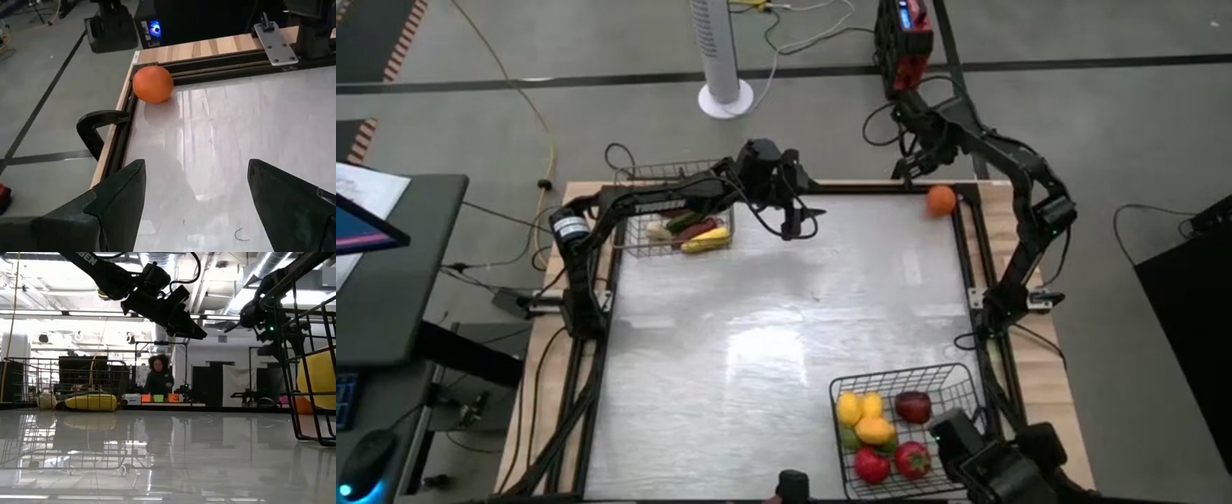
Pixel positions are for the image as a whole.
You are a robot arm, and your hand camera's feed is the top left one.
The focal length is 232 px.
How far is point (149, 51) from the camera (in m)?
0.634
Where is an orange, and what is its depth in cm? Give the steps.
Pixel: (153, 84)
Opposite edges: (132, 84), (173, 84)
Apparent span = 173 - 132 = 41 px
True span ≈ 7.8 cm
Distance from the camera = focal length × true span / apparent span = 232 × 7.8 / 41 = 44.1 cm
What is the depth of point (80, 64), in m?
2.536
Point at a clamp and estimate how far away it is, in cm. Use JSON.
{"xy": [89, 128], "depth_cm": 42.0}
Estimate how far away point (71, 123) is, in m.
1.848
